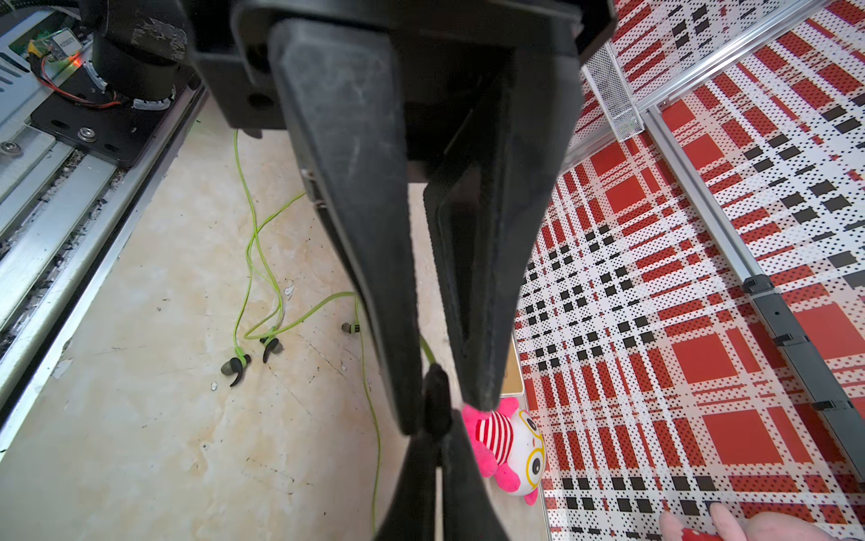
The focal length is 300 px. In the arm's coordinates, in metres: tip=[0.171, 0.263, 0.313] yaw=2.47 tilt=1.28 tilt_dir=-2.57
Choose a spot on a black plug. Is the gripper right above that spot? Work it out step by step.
Black plug: at (436, 391)
Where the gripper would land: (177, 490)
Gap right in the picture ≈ -0.010 m, ignoring height (the point only appears right of the landing spot because of the viewpoint)
Gap up in the picture ≈ 0.009 m
Picture right, in the arm's axes = (cos(yaw), sin(yaw)) = (cos(2.47), sin(2.47)) = (-0.783, 0.622)
Picture up, in the arm's axes = (-sin(yaw), cos(yaw)) = (-0.622, -0.783)
Move = gap right × picture right + gap up × picture up = -0.010 × (-0.783, 0.622) + 0.009 × (-0.622, -0.783) = (0.002, -0.013) m
Goal = tip + move = (0.171, 0.263) + (0.002, -0.013) = (0.173, 0.250) m
Length of the move = √(0.002² + (-0.013)²) = 0.013 m
Lined up (within 0.02 m)? 0.013 < 0.02, so yes
